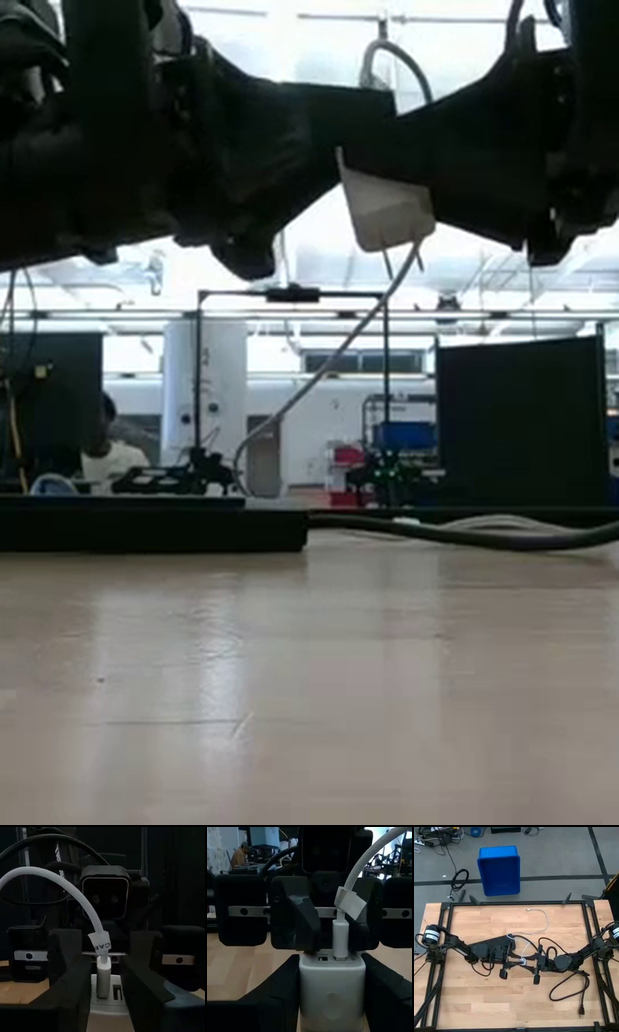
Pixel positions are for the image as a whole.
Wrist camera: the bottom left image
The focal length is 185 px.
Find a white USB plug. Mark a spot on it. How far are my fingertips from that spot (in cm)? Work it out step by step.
Where the fingertips would meet: pixel (104, 963), depth ~ 11.0 cm
White USB plug: pixel (102, 976), depth ~ 10.0 cm
Forward = object depth - fingertip depth = 10.0 - 11.0 = -1.0 cm
Right of the fingertips ~ -0.2 cm
Down from the fingertips ~ 0.5 cm
Distance = sqrt(forward**2 + right**2 + down**2) = sqrt((-1.0)**2 + (-0.2)**2 + 0.5**2) = 1.1 cm
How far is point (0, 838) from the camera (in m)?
0.961
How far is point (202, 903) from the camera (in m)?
0.592
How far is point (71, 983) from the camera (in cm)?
7.0
